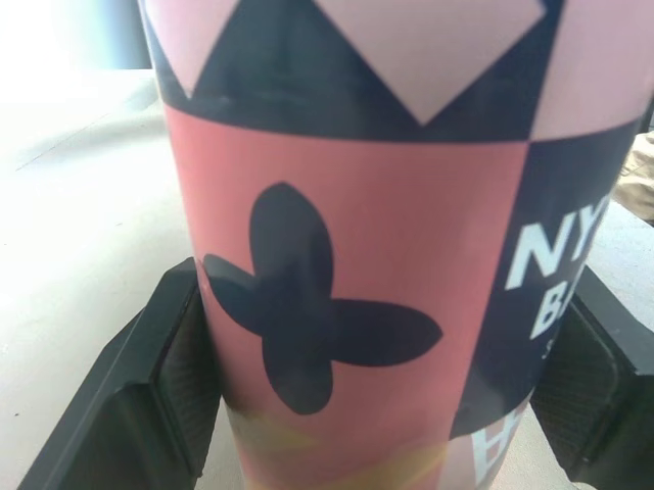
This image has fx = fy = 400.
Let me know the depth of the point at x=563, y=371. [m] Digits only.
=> 0.065
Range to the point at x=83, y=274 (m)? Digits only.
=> 0.165
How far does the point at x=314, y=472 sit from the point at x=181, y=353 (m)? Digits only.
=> 0.028
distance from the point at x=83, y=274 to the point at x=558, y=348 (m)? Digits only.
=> 0.172
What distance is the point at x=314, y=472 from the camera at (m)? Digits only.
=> 0.063
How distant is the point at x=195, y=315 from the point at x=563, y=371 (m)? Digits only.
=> 0.061
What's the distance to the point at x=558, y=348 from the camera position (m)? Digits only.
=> 0.066
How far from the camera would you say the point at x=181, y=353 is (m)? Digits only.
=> 0.061
